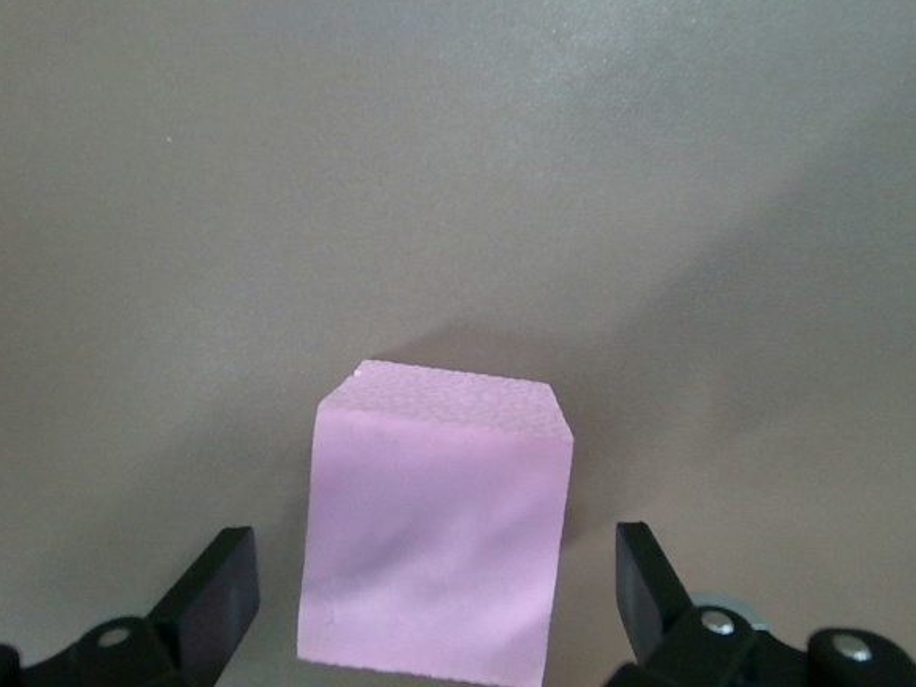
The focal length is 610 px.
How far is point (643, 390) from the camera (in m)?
0.197
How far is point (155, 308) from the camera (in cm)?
19.7
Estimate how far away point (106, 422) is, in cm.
20.0
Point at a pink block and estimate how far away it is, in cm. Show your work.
Location: (441, 466)
Endpoints: (309, 506), (560, 539)
Apparent span = sqrt((560 - 309)^2 + (539 - 506)^2) = 253 px
Actual span ≈ 5.8 cm
Depth = focal length * actual span / apparent span = 610 * 5.8 / 253 = 14.0 cm
